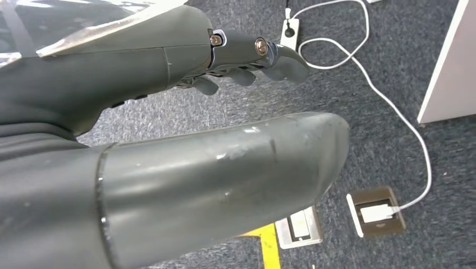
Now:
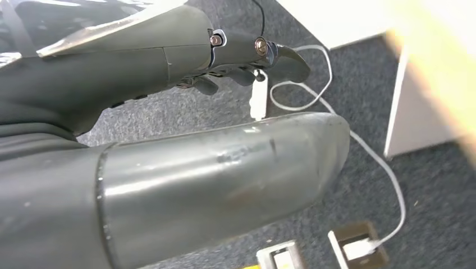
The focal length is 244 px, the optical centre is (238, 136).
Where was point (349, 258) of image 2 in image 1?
[365, 221]
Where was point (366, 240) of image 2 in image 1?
[385, 205]
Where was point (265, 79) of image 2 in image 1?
[294, 35]
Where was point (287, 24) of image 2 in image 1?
out of view
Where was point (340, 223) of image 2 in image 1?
[359, 187]
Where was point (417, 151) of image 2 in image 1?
[455, 119]
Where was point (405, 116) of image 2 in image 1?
[451, 75]
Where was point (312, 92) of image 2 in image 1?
[344, 51]
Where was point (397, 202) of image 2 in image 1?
[424, 171]
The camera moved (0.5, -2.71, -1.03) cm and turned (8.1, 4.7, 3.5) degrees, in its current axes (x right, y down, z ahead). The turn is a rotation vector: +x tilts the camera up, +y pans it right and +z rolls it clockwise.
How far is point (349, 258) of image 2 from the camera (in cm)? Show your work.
Match in image 1: (365, 221)
Lens distortion: small
Corrected for the turn = (365, 221) rotated by (-8.1, -4.7, -3.5) degrees = (353, 250)
Shift in y = 250 - 258 = -8 px, too small to triangulate
Depth by eye: about 60.3 cm
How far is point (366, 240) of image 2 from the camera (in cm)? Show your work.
Match in image 1: (385, 205)
Lens distortion: small
Corrected for the turn = (385, 205) rotated by (-8.1, -4.7, -3.5) degrees = (370, 231)
Shift in y = 231 - 240 = -9 px, too small to triangulate
Depth by eye: about 61.5 cm
